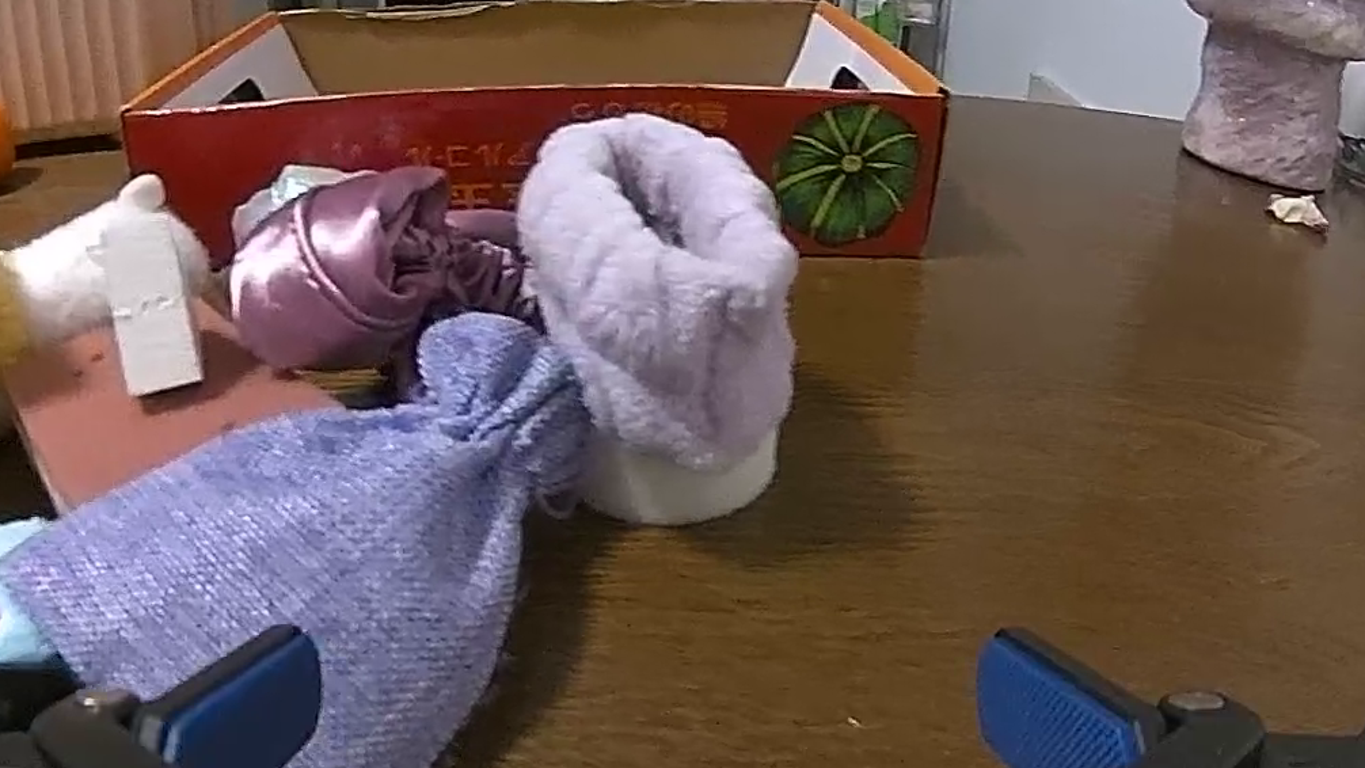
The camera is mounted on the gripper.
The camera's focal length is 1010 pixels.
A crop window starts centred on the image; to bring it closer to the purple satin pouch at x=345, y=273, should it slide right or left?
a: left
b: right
a: left
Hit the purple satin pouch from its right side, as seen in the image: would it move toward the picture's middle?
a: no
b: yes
a: no
